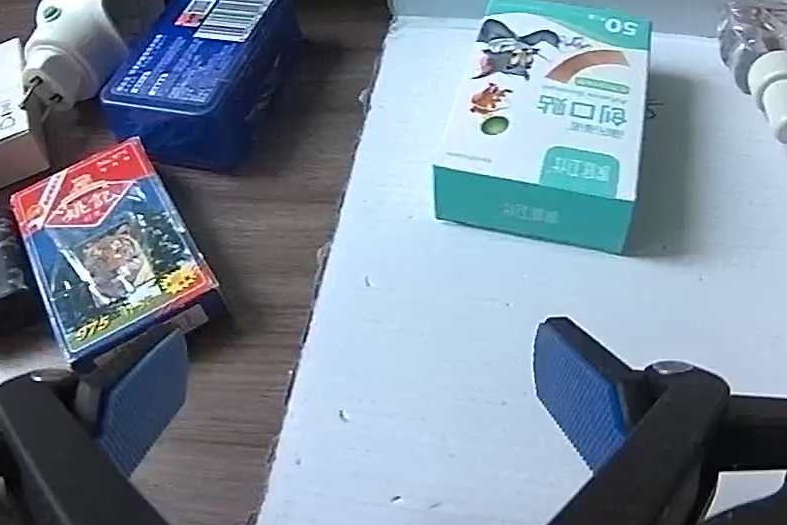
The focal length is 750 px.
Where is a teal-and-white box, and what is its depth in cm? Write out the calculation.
Pixel: (546, 116)
Endpoints: (453, 102), (641, 136)
Span in pixels = √((641 − 453)² + (136 − 102)²) = 191 px
Physical span ≈ 6.9 cm
Distance from the camera = focal length × physical span / span in pixels = 750 × 6.9 / 191 = 27.1 cm
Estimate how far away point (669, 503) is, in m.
0.064
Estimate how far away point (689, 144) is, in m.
0.285
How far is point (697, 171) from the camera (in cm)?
27.5
